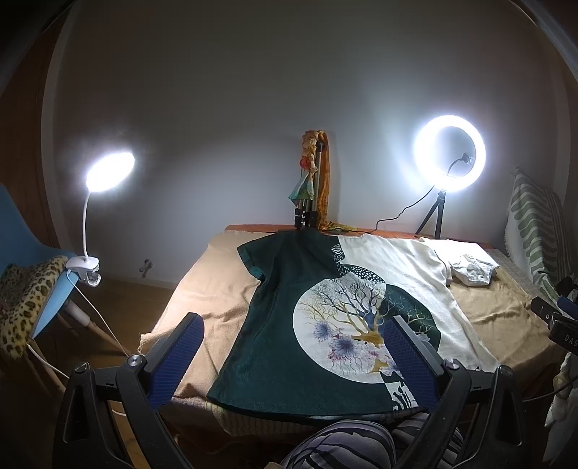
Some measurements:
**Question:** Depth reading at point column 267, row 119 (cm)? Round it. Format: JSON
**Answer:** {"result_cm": 55}

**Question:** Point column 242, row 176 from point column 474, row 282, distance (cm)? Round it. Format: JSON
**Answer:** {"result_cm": 73}

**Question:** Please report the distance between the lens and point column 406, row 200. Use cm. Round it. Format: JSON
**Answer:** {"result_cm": 68}

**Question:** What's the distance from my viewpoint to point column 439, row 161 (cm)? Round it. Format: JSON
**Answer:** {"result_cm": 57}

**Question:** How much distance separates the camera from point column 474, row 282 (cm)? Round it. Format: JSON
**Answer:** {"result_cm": 46}

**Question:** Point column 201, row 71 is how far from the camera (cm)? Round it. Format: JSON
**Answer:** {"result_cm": 46}

